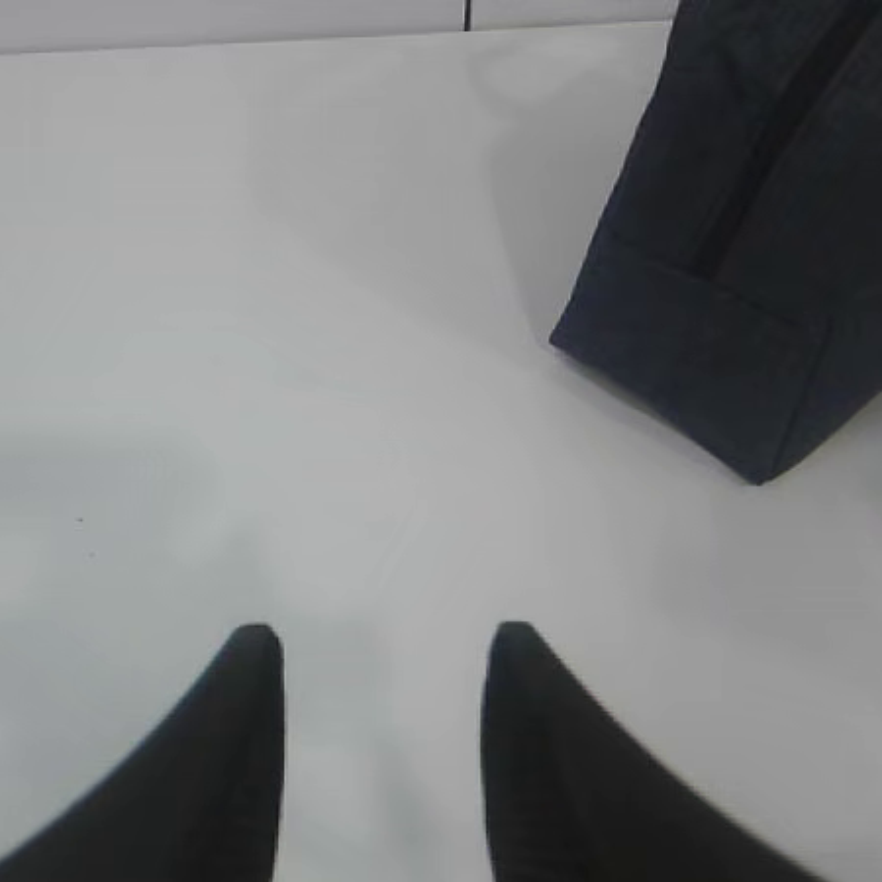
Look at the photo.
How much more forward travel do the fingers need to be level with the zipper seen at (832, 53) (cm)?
Approx. 25.3 centimeters
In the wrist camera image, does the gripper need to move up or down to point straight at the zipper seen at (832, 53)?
Up
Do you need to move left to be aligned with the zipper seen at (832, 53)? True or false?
False
